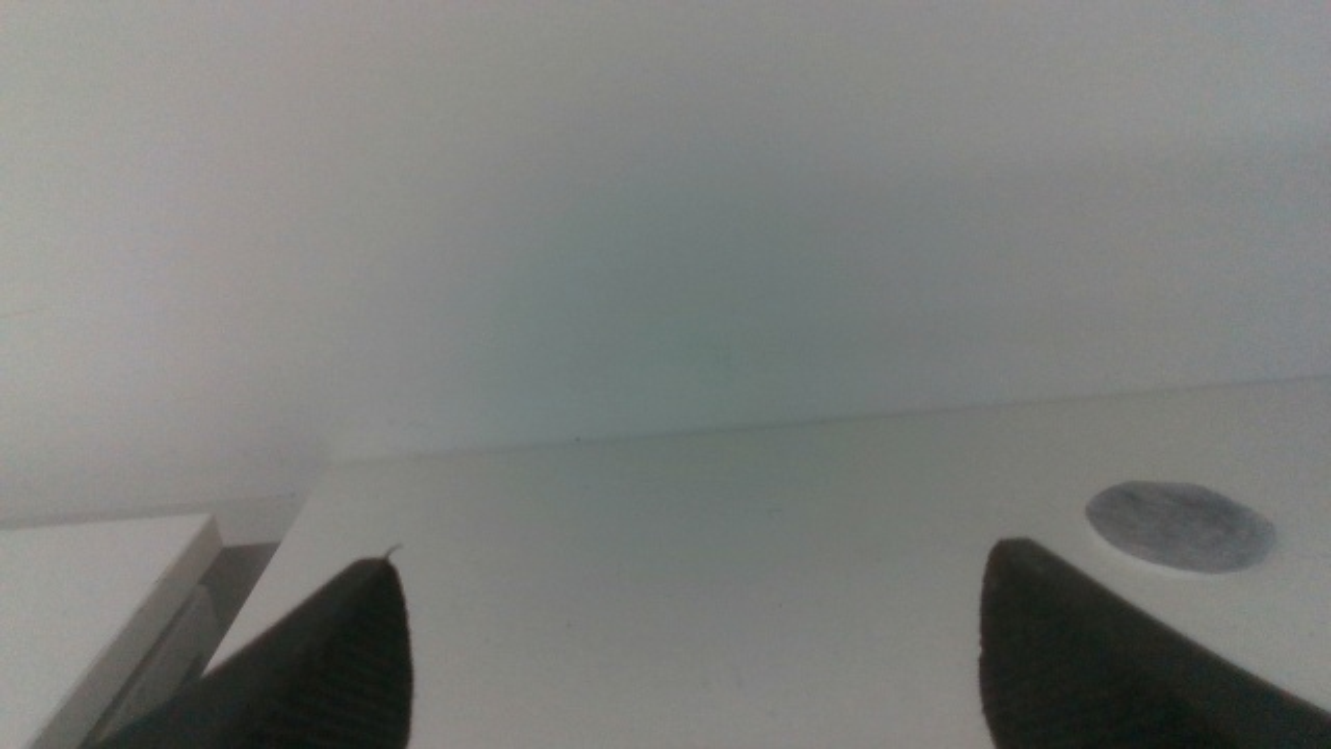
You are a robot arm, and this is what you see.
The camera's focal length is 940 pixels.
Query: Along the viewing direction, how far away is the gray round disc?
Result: ~19.5 inches
